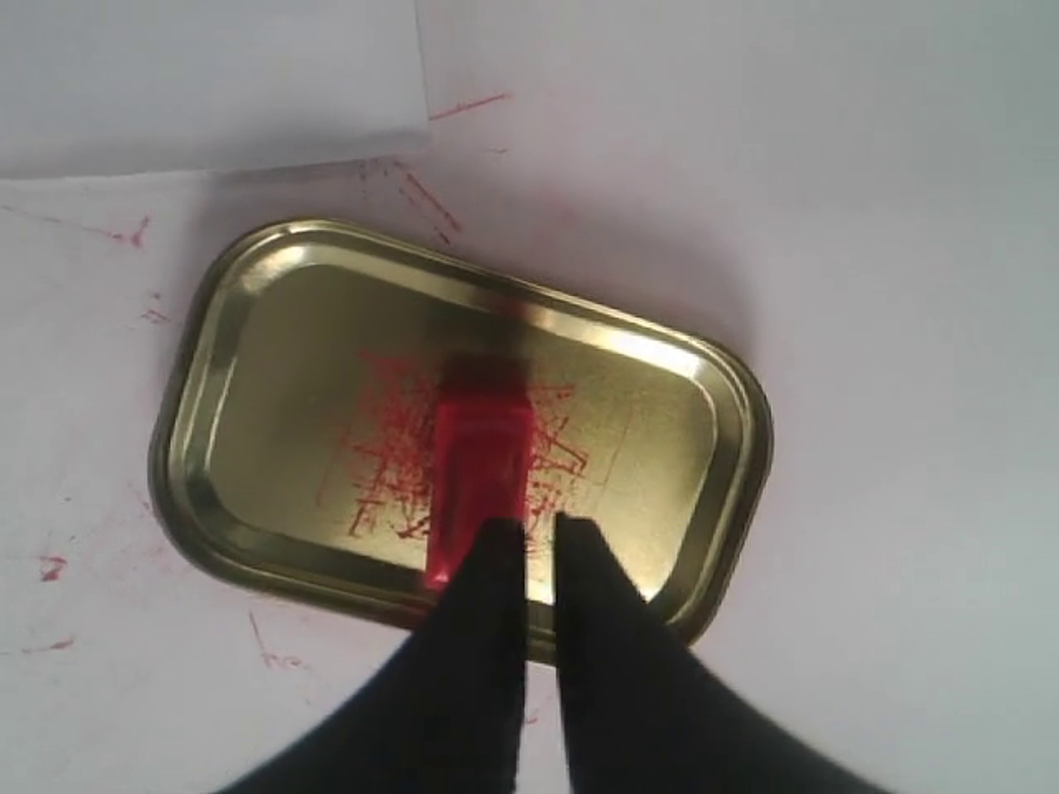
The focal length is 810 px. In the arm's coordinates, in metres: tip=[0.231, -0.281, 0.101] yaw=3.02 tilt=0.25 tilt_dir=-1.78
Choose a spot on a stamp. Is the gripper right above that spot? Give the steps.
Stamp: pixel (482, 437)
Going straight down, the gripper lands at: (529, 484)
Offset right in the image ≈ -0.010 m
Offset up in the image ≈ 0.010 m
Image right, in the arm's axes = (cos(yaw), sin(yaw)) = (cos(3.02), sin(3.02)) = (-0.993, 0.121)
Image up, in the arm's axes = (-sin(yaw), cos(yaw)) = (-0.121, -0.993)
Move = offset right × image right + offset up × image up = -0.010 × (-0.993, 0.121) + 0.010 × (-0.121, -0.993) = (0.009, -0.011) m
New position = tip + move = (0.231, -0.281) + (0.009, -0.011) = (0.240, -0.292) m
Distance to move = √(0.009² + (-0.011)²) = 0.014 m
Lined up (within 0.02 m)? 0.014 < 0.02, so yes
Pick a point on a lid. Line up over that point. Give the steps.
Lid: pixel (187, 416)
Going straight down, the gripper lands at: (529, 484)
Offset right in the image ≈ -0.074 m
Offset up in the image ≈ 0.012 m
Image right, in the arm's axes = (cos(yaw), sin(yaw)) = (cos(3.02), sin(3.02)) = (-0.993, 0.121)
Image up, in the arm's axes = (-sin(yaw), cos(yaw)) = (-0.121, -0.993)
Move = offset right × image right + offset up × image up = -0.074 × (-0.993, 0.121) + 0.012 × (-0.121, -0.993) = (0.072, -0.021) m
New position = tip + move = (0.231, -0.281) + (0.072, -0.021) = (0.303, -0.302) m
Distance to move = √(0.072² + (-0.021)²) = 0.075 m
Lined up before the move (within 0.02 m)? 0.075 ≥ 0.02, so no
